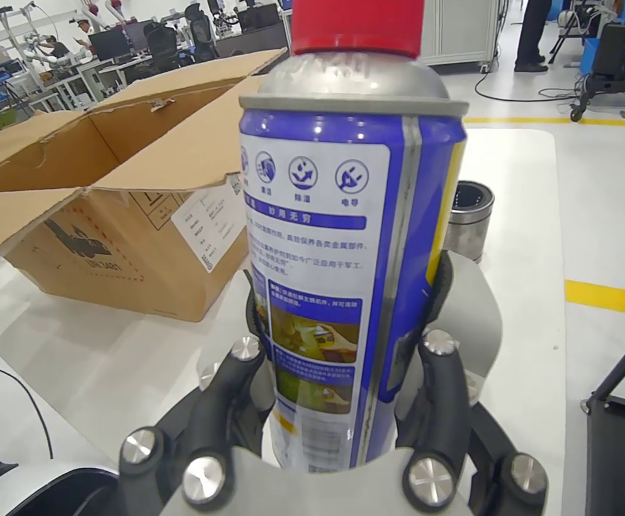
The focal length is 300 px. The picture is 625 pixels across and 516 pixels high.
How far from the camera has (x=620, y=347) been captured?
28.96 inches

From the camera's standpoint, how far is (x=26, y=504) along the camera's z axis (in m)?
0.453

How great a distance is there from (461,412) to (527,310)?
22.8cm

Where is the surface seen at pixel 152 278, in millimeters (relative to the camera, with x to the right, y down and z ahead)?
(-146, 20, 277)

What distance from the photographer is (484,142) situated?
0.448 metres

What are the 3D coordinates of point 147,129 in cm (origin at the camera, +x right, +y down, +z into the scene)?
(-24.3, -18.7, 45.7)

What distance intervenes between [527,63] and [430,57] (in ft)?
2.919

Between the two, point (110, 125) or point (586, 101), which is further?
point (586, 101)

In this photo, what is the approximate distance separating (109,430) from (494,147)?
0.569 m

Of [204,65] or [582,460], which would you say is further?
[582,460]

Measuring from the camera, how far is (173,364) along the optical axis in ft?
0.936

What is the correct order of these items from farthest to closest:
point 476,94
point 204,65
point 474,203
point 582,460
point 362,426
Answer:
1. point 476,94
2. point 582,460
3. point 204,65
4. point 474,203
5. point 362,426

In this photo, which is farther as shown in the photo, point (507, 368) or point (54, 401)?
point (54, 401)

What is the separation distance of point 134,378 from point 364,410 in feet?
0.885

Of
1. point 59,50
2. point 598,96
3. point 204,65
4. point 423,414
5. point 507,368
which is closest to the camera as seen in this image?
point 423,414

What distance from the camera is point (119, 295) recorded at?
331mm

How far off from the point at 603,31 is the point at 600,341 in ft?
6.678

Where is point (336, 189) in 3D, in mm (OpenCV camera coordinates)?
(5, -15, 69)

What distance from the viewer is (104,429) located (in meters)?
0.252

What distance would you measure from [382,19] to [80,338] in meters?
0.417

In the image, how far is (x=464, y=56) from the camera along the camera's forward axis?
2.791 metres

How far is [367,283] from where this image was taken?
0.079 metres

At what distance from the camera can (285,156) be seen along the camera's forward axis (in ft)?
0.230
